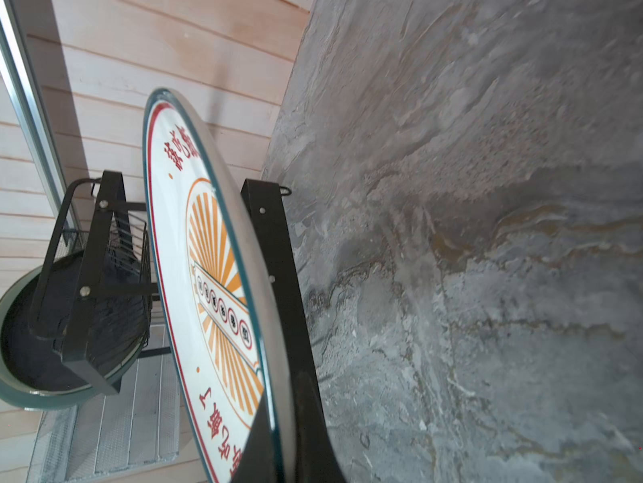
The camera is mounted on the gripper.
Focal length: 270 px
> Is the separation between the orange sunburst near column 210, row 272 and the camera under 0.06 m? Answer yes or no.
No
> In this picture, how far from the camera is pixel column 560, row 466? [meters] Round it. Number only.
0.14
> Camera-to-black dish rack near column 94, row 272 range? [meters] Round it. Number only.
0.23
